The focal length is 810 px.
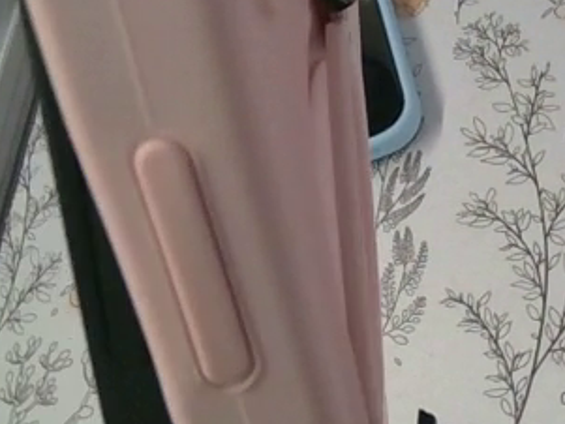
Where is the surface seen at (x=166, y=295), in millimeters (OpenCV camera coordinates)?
(-7, 5, 54)

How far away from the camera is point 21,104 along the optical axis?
358mm

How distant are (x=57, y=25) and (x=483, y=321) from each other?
0.690 feet

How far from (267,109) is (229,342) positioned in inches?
0.62

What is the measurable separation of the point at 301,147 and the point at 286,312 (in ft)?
0.04

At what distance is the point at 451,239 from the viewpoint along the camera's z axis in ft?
0.83

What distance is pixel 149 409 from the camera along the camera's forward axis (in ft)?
0.21

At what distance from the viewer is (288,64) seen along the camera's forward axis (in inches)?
2.27

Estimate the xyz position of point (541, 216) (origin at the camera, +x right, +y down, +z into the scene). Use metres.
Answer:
(0.080, 0.001, 0.241)

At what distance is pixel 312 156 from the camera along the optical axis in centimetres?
6.1

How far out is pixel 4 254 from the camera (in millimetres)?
332

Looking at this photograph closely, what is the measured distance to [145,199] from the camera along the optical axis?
0.166 feet

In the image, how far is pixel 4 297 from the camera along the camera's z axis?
0.33 meters

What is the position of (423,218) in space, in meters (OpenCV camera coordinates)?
(0.046, 0.002, 0.259)

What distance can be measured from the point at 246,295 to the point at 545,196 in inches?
8.15

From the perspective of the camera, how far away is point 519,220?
0.801 ft
